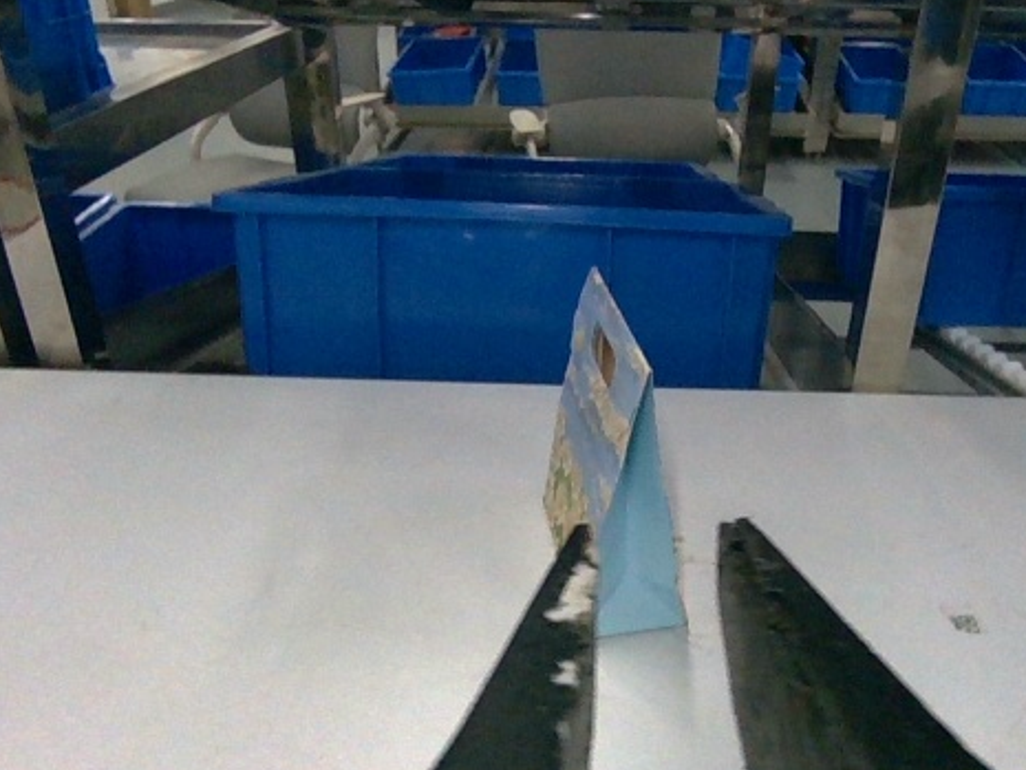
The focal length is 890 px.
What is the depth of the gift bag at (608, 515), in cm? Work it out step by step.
True size ≈ 17.4 cm
Edges: (579, 303), (625, 631)
Size in the image = sqrt((625 - 579)^2 + (631 - 303)^2) = 331 px
Depth = focal length * true size / size in the image = 890 * 17.4 / 331 = 46.8 cm
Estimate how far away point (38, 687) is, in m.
0.417
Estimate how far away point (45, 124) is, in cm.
64.4
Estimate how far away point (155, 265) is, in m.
1.510
